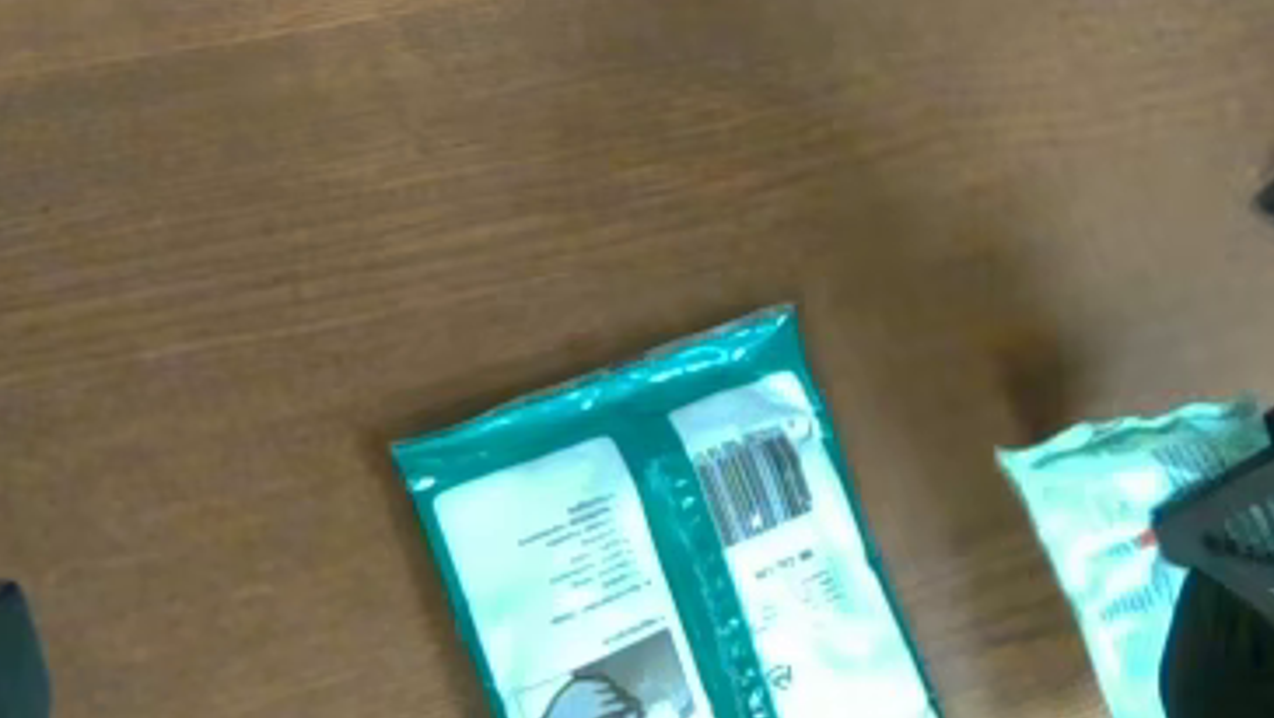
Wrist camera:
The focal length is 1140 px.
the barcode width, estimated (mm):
33
